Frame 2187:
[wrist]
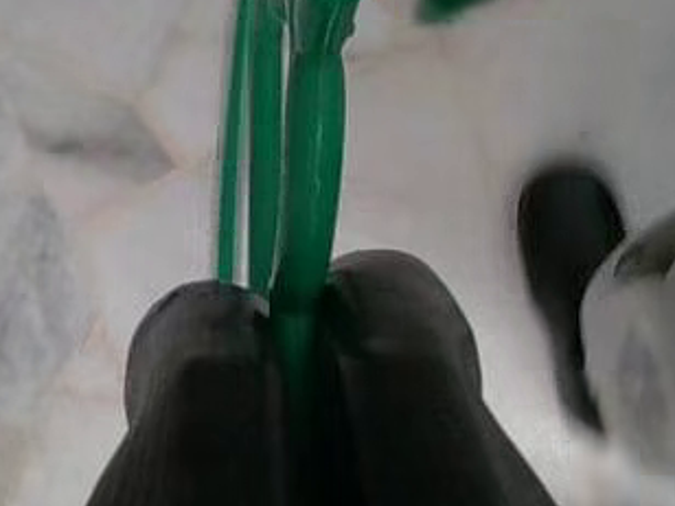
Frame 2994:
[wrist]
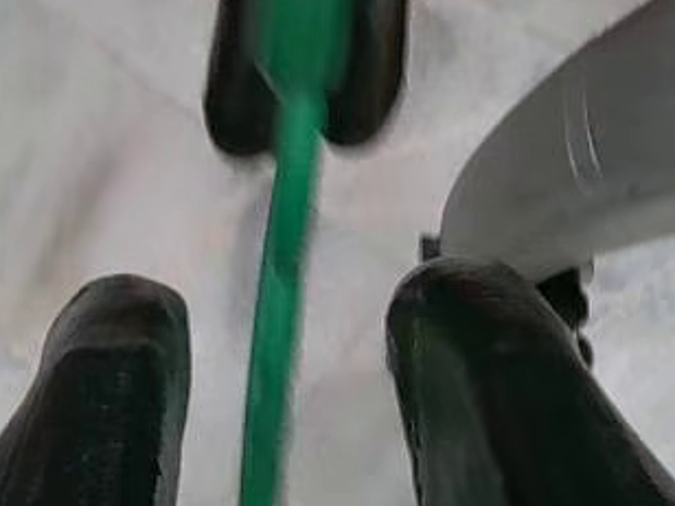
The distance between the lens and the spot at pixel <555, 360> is 3.1 in.
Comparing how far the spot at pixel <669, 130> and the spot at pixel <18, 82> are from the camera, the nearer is the spot at pixel <669, 130>.
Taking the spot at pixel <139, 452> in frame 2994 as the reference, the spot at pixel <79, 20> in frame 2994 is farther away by 36.7 in.
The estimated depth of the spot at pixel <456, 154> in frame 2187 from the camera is 25.2 in.
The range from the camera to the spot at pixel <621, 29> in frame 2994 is 13.4 in.
